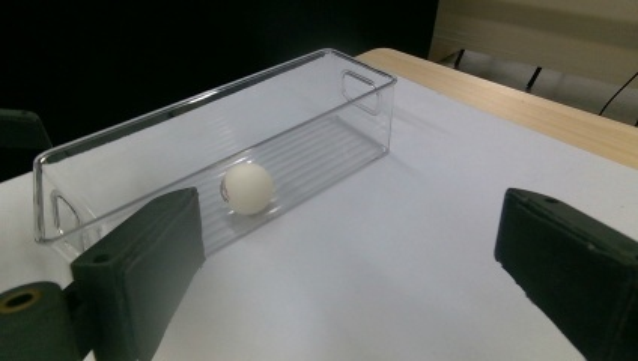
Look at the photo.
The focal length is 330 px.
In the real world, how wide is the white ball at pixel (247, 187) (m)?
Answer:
0.03
